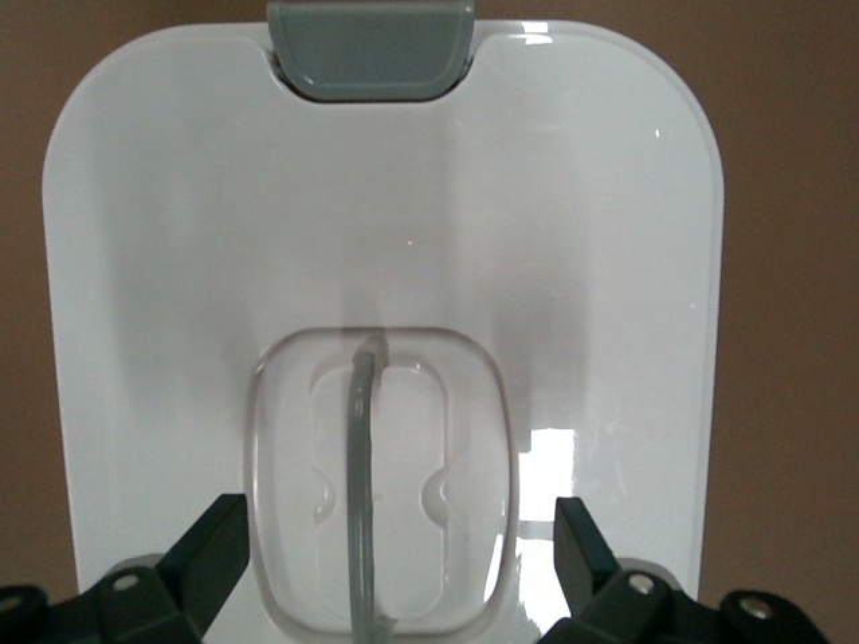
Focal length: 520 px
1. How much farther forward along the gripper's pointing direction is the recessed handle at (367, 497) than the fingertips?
Approximately 2.5 cm
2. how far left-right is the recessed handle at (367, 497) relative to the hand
Left: 1.4 cm
